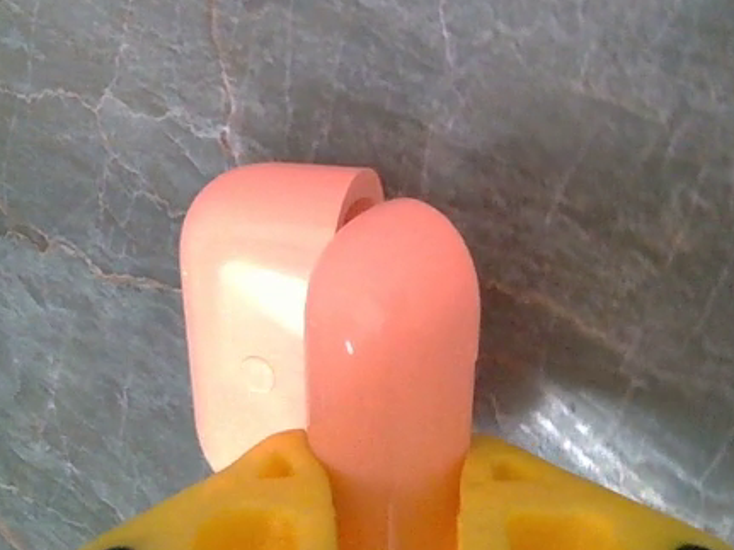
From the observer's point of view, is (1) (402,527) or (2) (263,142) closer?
(1) (402,527)

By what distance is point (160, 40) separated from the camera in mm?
118

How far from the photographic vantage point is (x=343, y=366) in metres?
0.078

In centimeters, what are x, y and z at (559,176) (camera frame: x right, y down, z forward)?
(2.8, -1.4, 9.4)

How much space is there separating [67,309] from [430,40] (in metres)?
0.107

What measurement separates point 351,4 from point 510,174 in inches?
1.41

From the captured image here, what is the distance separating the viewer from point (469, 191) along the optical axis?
0.102m

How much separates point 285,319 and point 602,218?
0.155 feet

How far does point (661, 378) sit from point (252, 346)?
0.061m

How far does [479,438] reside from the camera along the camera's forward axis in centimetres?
9.2

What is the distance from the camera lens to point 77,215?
144 millimetres

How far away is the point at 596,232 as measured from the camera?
0.310 feet

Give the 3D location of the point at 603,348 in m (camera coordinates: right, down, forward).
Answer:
(0.036, 0.011, 0.100)

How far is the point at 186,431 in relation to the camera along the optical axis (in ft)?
0.495

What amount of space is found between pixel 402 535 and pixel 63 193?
4.09 inches

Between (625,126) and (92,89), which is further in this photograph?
(92,89)

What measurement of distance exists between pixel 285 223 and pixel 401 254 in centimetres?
2.2

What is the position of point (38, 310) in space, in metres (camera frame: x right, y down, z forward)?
(-0.077, 0.008, 0.161)

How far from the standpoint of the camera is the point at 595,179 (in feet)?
0.302

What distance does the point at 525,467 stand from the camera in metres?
0.081

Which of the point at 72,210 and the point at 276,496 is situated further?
the point at 72,210

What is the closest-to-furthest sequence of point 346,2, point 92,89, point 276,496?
point 276,496
point 346,2
point 92,89

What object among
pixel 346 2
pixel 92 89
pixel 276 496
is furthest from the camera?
pixel 92 89
